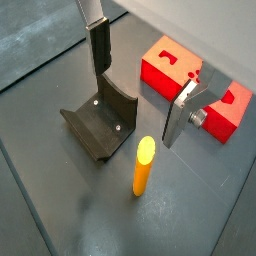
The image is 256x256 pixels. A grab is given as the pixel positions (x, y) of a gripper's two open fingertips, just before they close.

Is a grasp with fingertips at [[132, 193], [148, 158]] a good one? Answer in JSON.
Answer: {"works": false, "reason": "finger_hits_object"}

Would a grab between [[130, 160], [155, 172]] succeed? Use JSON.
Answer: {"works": true}

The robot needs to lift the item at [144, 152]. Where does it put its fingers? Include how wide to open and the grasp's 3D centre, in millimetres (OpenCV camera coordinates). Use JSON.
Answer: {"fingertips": [[129, 157], [158, 168]], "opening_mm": 44, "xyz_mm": [28, 39, 232]}

